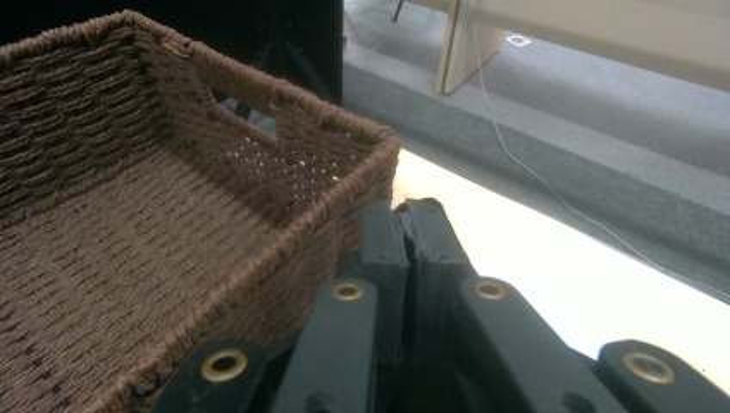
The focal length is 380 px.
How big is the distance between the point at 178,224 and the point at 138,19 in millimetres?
156

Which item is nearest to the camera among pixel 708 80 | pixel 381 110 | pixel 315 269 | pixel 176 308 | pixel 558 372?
pixel 558 372

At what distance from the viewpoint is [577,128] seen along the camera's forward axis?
145.9 centimetres

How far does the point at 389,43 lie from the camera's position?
1.865 meters

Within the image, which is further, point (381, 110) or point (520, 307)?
point (381, 110)

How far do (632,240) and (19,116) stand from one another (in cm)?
137.6

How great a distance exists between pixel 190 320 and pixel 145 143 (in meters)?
0.276

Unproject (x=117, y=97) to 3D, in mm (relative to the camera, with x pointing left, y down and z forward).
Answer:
(202, -90, 305)

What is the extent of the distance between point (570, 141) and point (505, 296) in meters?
1.552

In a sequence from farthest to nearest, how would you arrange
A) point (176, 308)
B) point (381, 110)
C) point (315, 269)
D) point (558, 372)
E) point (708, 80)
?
point (381, 110) > point (708, 80) > point (176, 308) > point (315, 269) > point (558, 372)

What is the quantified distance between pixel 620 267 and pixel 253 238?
0.293 meters

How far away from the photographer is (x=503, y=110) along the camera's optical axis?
5.002 feet

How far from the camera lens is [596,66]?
5.837ft

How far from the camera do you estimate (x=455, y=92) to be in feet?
5.266

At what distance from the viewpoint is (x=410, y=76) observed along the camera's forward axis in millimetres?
1666

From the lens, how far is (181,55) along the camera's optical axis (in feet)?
0.864

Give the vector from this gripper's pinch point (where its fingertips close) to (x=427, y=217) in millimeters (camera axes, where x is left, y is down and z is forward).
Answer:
(-8, -4, -15)

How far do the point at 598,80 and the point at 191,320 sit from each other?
202.9 centimetres

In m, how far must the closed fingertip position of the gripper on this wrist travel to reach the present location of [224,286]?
0.067

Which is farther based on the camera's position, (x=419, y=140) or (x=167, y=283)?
(x=419, y=140)

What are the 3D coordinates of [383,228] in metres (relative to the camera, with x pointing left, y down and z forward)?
(-0.005, 0.005, 0.092)

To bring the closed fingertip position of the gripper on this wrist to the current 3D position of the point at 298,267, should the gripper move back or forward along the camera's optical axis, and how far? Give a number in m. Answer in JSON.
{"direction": "forward", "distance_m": 0.051}

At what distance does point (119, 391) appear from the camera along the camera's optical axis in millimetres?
115

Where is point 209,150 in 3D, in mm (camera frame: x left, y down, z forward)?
(141, -51, 339)

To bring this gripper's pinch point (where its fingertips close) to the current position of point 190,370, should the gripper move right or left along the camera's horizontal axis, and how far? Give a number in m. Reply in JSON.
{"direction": "left", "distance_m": 0.035}

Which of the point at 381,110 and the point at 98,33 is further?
the point at 381,110

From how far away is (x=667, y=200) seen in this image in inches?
47.83
